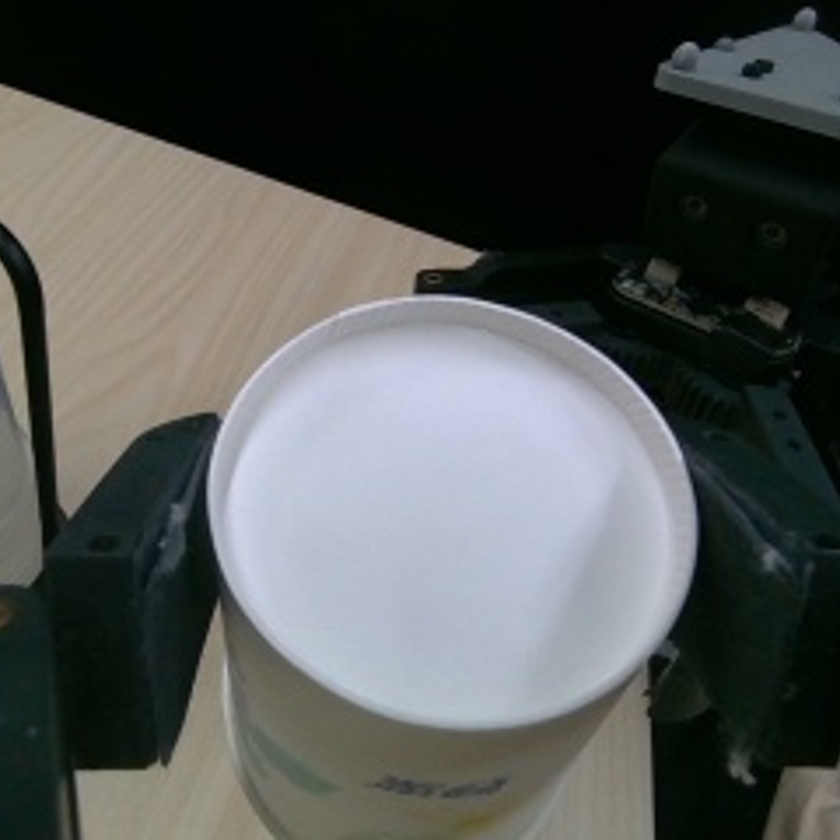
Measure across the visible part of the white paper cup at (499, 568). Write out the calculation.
Real span ≈ 4.8 cm
Edge pixels: (222, 568), (691, 568)
Span in the image = 691 − 222 = 469 px
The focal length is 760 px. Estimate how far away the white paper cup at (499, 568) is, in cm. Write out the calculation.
Depth = focal length × real span ÷ span in the image = 760 × 4.8 ÷ 469 = 7.8 cm
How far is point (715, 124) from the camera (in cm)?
18.2
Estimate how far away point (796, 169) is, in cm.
17.1
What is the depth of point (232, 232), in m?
0.45
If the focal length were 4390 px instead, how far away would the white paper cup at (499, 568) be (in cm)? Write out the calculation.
Depth = focal length × real span ÷ span in the image = 4390 × 4.8 ÷ 469 = 44.9 cm
